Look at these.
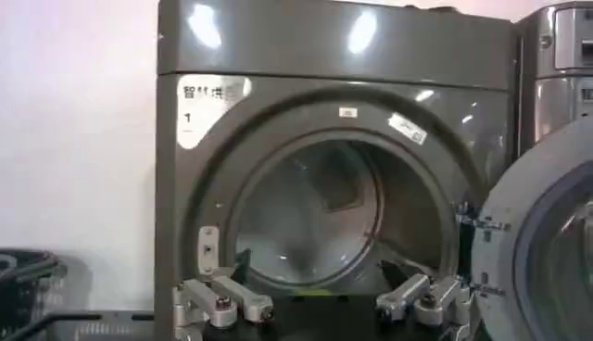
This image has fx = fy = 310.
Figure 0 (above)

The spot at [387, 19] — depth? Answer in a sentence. As far as I can tell, the spot at [387, 19] is 19.6 centimeters from the camera.
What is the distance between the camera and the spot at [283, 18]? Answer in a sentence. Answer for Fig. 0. From where the picture was taken, the spot at [283, 18] is about 18.5 centimeters away.
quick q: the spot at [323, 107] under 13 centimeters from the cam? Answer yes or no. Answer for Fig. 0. no
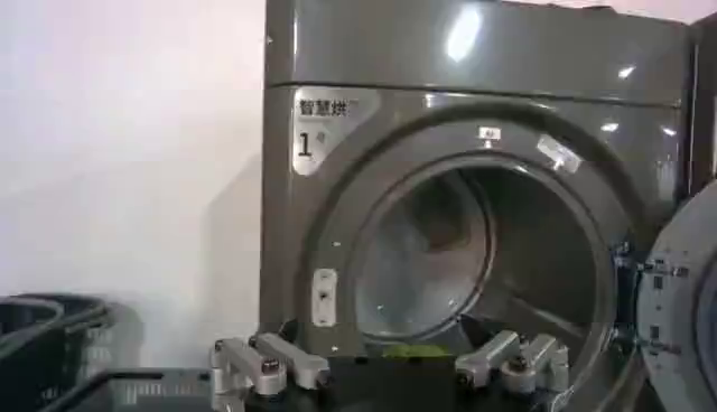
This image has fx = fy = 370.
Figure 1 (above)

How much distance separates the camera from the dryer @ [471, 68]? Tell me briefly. The depth of the dryer @ [471, 68] is 20.4 centimeters.
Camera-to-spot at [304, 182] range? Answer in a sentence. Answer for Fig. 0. The picture puts the spot at [304, 182] at a depth of 24.5 centimeters.
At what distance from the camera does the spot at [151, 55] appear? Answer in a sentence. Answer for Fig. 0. The spot at [151, 55] has a depth from the camera of 31.9 centimeters.
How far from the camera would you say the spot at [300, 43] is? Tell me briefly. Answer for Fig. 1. The depth of the spot at [300, 43] is 19.0 centimeters.
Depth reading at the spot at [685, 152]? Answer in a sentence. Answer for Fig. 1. Measured from the camera, the spot at [685, 152] is 22.7 centimeters away.
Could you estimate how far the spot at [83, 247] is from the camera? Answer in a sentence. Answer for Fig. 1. As far as I can tell, the spot at [83, 247] is 30.3 centimeters from the camera.
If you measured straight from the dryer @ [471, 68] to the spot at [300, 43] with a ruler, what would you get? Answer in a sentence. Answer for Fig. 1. The vector from the dryer @ [471, 68] to the spot at [300, 43] has a length of 9.3 centimeters.
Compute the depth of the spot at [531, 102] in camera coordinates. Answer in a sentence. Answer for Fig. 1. The spot at [531, 102] lies at roughly 20.9 centimeters from the camera.
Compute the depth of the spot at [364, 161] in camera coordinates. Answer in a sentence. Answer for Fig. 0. From the lens, the spot at [364, 161] is about 24.3 centimeters away.
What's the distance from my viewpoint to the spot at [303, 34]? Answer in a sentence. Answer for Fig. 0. Looking through the camera, the spot at [303, 34] is about 18.8 centimeters away.
